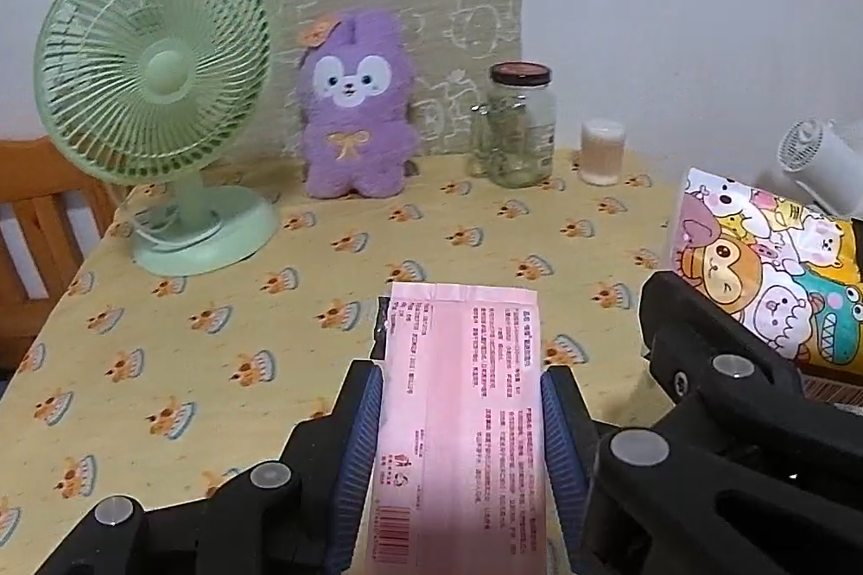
- After a pan to centre the green desk fan located at [149, 62] that stops halfway, on which side of centre does the green desk fan located at [149, 62] remain, right or left?
A. left
B. right
- A
- Between the green desk fan located at [149, 62] and the pink tissue pack located at [457, 549], which has the larger pixel column number, counting from the image's left edge: the pink tissue pack located at [457, 549] or the green desk fan located at [149, 62]?
A. the pink tissue pack
B. the green desk fan
- A
